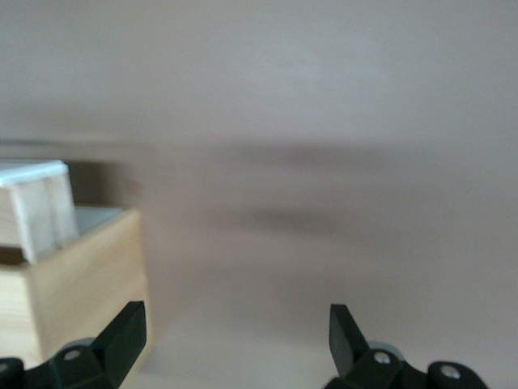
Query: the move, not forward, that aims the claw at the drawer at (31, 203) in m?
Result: 0.233 m left, then 0.032 m up.
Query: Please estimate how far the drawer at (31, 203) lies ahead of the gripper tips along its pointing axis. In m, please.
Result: Approximately 0.175 m.
